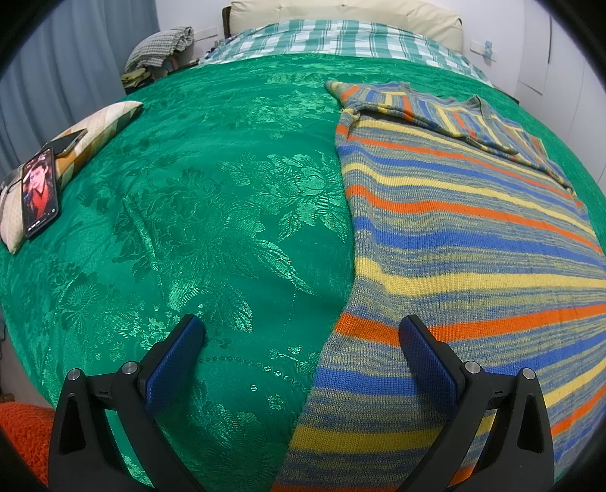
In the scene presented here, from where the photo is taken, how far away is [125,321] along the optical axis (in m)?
0.10

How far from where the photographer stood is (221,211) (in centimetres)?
13.9

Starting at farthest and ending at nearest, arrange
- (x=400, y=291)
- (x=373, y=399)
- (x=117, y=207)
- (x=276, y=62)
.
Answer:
(x=276, y=62) > (x=117, y=207) > (x=400, y=291) > (x=373, y=399)

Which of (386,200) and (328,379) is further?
(386,200)

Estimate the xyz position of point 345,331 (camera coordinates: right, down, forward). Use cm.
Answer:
(1.9, 3.3, 9.0)

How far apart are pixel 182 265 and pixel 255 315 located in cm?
5.2

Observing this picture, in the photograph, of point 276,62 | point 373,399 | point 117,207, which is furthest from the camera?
point 276,62

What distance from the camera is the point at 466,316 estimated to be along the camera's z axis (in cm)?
8.8

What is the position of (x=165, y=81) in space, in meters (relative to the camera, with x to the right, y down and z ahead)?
(-0.565, -0.711, 0.665)

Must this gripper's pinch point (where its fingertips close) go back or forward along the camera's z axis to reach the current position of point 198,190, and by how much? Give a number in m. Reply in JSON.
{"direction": "forward", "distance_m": 0.022}

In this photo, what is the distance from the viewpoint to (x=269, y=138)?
19.4 cm

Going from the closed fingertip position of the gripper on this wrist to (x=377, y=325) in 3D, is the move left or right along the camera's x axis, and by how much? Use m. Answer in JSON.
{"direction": "right", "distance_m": 0.034}

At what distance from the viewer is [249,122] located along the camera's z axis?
0.22m

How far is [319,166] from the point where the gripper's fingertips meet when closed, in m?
0.10

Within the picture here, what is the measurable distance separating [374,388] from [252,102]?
329 mm

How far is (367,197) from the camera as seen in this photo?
13.3 centimetres

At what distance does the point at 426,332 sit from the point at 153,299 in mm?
131

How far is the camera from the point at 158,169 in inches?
6.99

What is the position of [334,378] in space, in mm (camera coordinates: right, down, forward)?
(13, 49, 80)

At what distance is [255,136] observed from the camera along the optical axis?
19.8 centimetres

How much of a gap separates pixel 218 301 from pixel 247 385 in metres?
0.04

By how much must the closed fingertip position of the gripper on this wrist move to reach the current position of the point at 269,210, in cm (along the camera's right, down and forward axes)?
(-1.8, -5.9, 0.7)

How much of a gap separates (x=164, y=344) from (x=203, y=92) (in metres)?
0.45

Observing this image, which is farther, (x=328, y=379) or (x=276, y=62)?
(x=276, y=62)

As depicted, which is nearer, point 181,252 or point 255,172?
point 181,252

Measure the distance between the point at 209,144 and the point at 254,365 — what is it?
7.79 inches

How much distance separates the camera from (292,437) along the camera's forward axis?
2.67 inches
